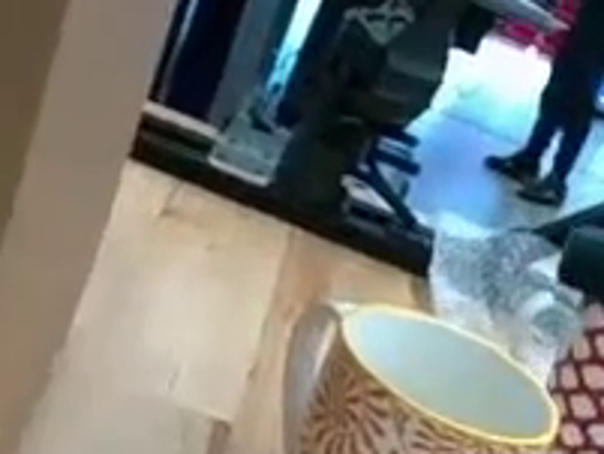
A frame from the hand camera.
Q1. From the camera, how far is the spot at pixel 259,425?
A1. 443 millimetres

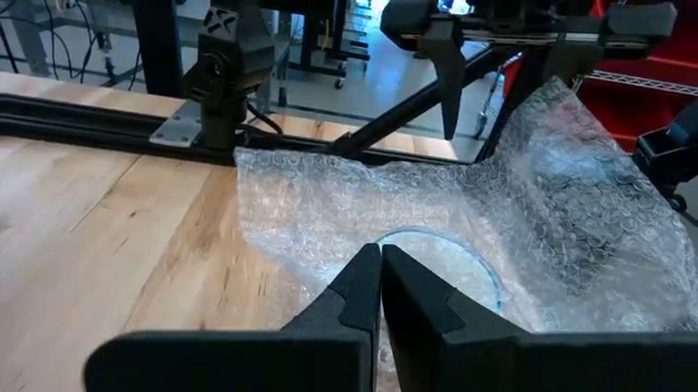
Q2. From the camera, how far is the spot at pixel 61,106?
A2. 468 millimetres

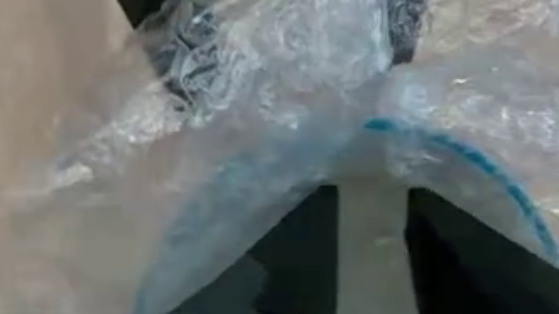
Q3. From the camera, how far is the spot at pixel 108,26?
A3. 252 millimetres

